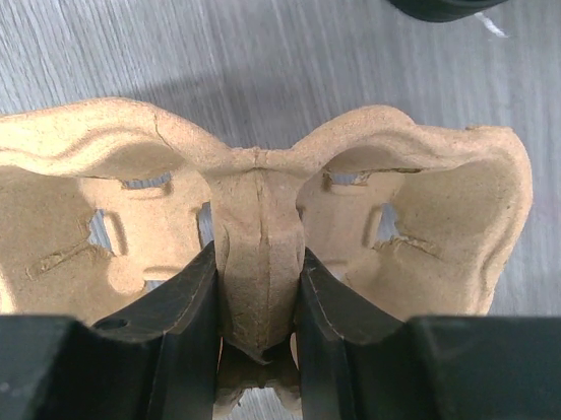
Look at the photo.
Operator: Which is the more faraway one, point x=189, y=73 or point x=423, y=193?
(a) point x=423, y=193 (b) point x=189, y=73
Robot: (b) point x=189, y=73
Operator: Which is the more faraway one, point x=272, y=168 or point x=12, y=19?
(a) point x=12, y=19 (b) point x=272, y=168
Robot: (a) point x=12, y=19
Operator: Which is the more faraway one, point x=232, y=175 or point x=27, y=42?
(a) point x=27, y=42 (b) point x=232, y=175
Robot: (a) point x=27, y=42
